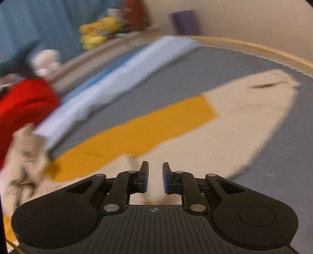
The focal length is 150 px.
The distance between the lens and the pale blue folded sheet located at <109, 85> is 52.4 centimeters.
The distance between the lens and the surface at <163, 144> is 28.2 centimeters.
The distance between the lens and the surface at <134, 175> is 9.7 centimeters.
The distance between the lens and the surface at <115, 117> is 40.8 centimeters.
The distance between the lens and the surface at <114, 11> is 111.2 centimeters.
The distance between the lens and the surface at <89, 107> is 44.7 centimeters.
